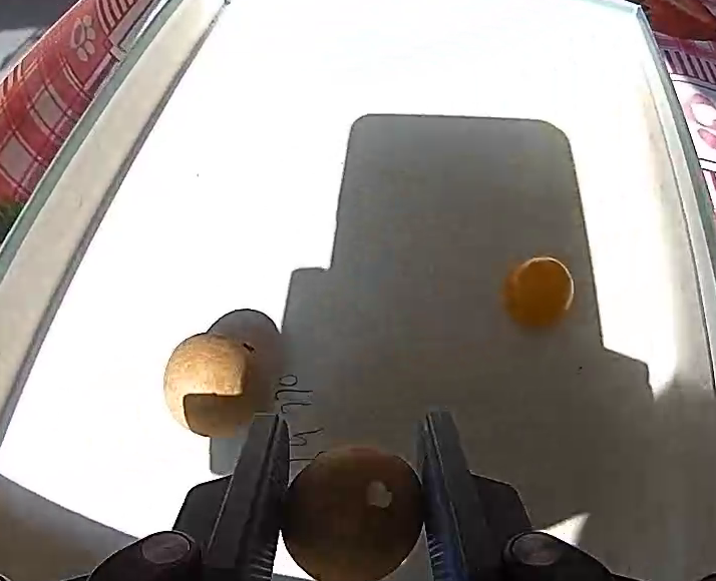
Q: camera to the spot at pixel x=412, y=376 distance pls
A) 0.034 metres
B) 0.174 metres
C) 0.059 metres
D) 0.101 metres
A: B
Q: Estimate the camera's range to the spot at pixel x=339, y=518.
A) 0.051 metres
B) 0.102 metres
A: B
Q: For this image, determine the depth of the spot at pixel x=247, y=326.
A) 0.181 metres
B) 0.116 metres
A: A
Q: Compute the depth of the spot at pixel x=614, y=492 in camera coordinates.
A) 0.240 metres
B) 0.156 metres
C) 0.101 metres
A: B
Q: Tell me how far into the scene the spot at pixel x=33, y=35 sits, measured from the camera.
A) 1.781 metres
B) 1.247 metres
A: B
